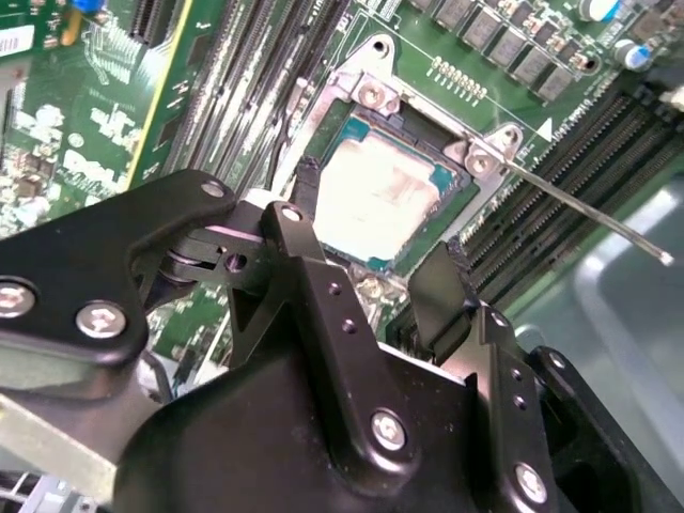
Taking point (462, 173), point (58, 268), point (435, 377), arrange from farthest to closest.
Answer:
point (462, 173), point (435, 377), point (58, 268)

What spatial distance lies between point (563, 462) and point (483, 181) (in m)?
0.099

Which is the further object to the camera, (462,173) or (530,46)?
(462,173)

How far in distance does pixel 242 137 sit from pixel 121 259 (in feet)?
0.310

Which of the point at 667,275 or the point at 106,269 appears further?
the point at 667,275

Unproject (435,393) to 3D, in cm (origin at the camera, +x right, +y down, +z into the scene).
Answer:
(1.9, 2.7, 8.3)

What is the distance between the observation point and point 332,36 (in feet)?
0.446

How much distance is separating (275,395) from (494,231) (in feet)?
0.438

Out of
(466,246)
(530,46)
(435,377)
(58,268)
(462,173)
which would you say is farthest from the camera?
(466,246)

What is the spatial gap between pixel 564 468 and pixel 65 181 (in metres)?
0.198

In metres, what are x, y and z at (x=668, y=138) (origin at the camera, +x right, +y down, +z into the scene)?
(0.115, -0.040, 0.146)

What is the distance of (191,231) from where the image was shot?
9.5 centimetres

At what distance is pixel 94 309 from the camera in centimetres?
6.1

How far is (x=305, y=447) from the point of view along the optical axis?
2.40 inches

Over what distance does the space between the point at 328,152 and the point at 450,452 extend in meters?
0.112

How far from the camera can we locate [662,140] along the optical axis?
147mm

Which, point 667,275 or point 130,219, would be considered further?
point 667,275

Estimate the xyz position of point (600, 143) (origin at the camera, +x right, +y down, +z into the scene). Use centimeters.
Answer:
(9.3, -4.0, 15.0)

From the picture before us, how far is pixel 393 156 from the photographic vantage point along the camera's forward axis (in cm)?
15.1

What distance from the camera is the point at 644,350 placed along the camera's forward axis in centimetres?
14.2

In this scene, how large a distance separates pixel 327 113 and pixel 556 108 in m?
0.080

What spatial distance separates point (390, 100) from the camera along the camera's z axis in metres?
0.145

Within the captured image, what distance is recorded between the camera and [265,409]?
0.063 meters
